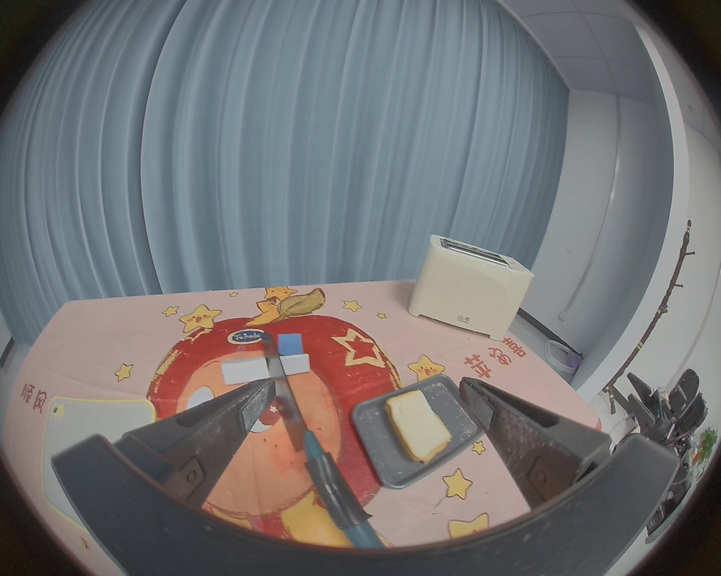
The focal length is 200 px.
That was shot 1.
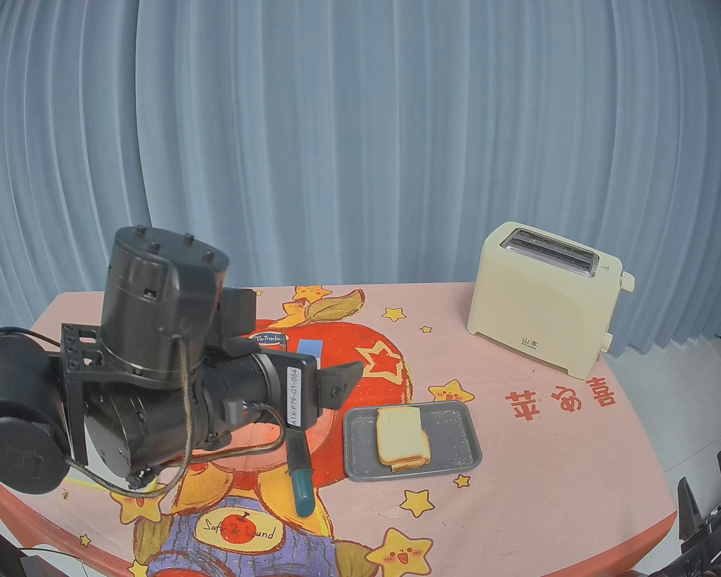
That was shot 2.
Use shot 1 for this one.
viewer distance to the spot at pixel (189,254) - 706 millimetres.
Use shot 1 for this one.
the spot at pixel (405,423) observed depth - 197 millimetres.
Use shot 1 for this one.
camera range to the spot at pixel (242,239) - 777 millimetres.
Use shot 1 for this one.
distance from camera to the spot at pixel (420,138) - 823 millimetres.
